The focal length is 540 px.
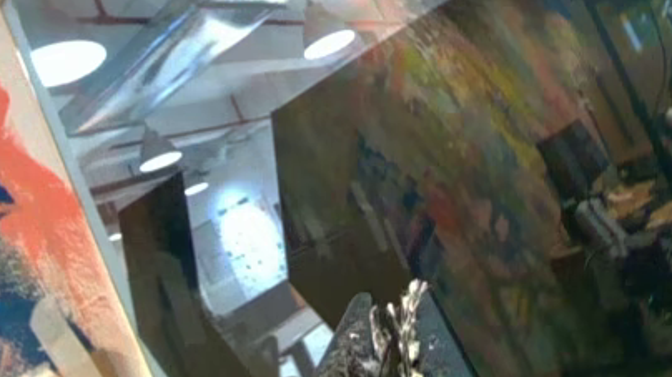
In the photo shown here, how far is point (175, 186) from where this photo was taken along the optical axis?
34.97 inches

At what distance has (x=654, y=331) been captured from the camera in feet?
1.718

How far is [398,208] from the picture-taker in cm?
65.9

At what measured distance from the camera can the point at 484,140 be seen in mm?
579

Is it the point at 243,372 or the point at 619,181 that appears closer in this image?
the point at 619,181

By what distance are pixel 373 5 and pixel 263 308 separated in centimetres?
46.5

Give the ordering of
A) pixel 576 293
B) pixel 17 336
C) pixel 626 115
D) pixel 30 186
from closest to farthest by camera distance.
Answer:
pixel 626 115 < pixel 576 293 < pixel 17 336 < pixel 30 186

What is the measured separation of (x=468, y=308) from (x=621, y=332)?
16.6 cm

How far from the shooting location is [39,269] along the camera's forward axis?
38.24 inches

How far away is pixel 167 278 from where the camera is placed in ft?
3.114

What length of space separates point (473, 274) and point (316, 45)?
34.6 cm

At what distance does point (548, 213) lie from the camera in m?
0.559

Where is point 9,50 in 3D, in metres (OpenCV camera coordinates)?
(-0.631, -0.270, 1.073)

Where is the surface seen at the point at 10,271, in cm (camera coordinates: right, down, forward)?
(-53.1, 13.4, 94.1)

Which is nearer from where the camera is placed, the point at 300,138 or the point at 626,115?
the point at 626,115

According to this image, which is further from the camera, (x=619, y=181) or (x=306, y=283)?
(x=306, y=283)

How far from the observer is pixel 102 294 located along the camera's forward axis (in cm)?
102.9

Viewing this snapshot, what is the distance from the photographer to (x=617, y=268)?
0.530 m

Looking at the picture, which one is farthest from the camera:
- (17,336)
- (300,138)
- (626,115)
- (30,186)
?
(30,186)

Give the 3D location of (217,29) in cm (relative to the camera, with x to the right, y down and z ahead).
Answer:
(-18.3, -24.9, 83.8)

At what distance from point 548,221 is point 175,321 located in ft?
2.174

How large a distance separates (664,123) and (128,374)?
0.939m

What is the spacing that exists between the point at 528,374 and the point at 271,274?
37.3 cm
